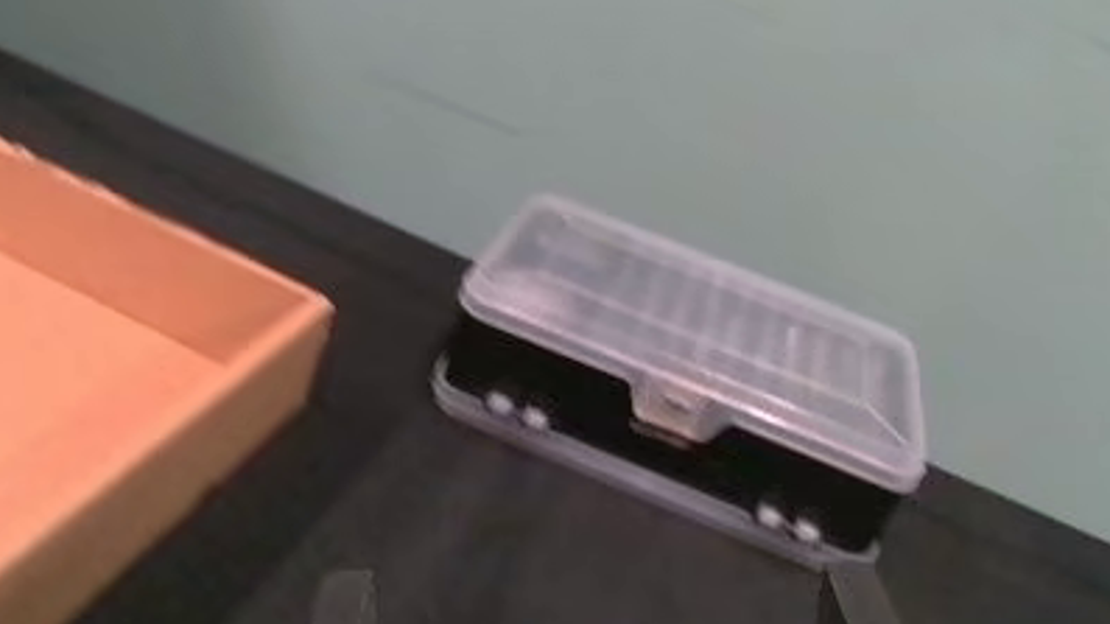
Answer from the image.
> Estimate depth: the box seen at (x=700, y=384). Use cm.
The estimated depth of the box seen at (x=700, y=384) from the camera is 35 centimeters.
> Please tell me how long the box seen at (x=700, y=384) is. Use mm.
Along its longest axis, the box seen at (x=700, y=384) measures 154 millimeters.
